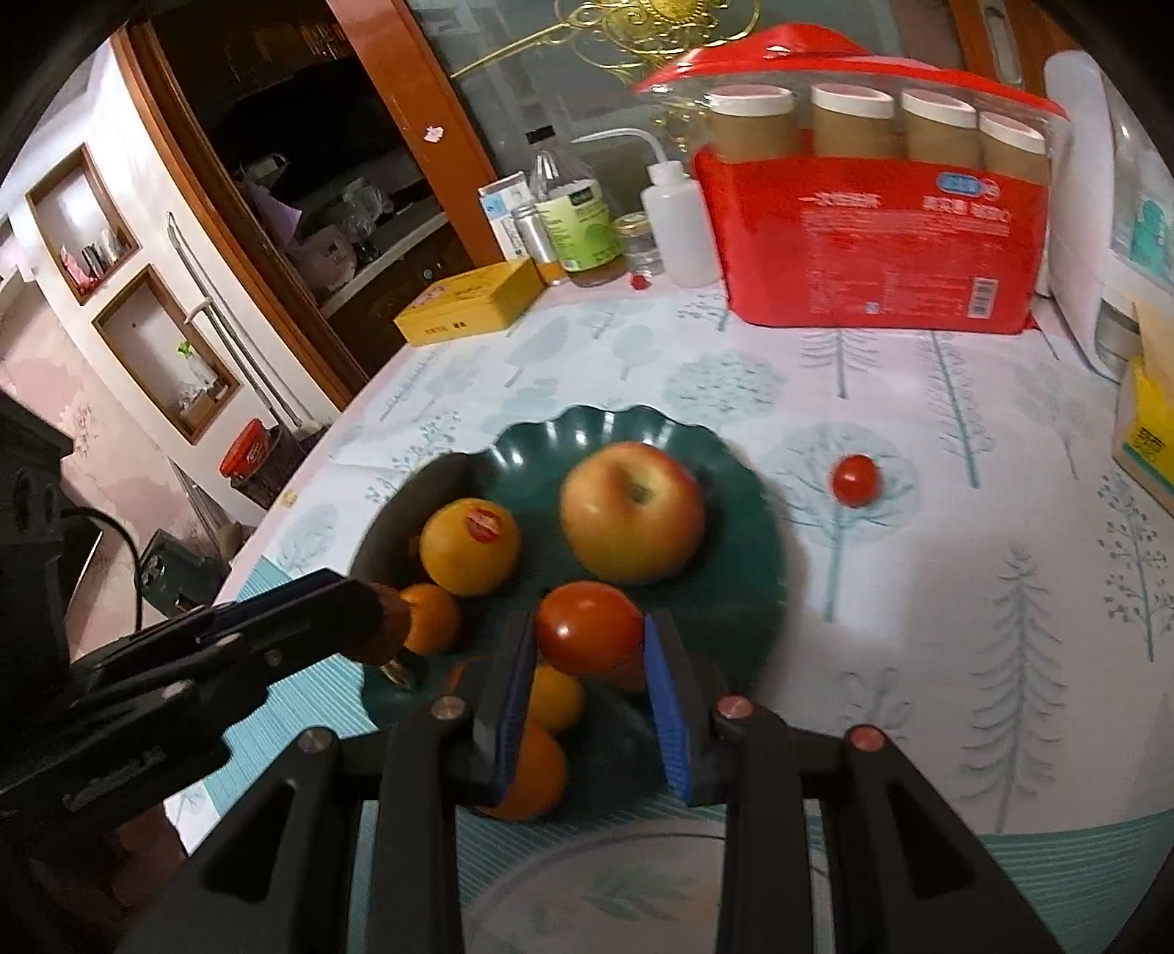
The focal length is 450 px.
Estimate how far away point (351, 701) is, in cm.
24.0
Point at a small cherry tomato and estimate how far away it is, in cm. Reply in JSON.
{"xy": [855, 479], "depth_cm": 19.5}
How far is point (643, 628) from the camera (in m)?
0.119
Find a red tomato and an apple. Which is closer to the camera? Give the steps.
Red tomato: pixel (588, 628), depth ≈ 11.3 cm
Apple: pixel (633, 511), depth ≈ 18.7 cm
Comparison: 11.3 < 18.7
Answer: red tomato
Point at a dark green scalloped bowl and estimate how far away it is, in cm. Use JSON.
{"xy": [742, 514], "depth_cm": 21.0}
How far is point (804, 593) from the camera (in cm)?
19.3
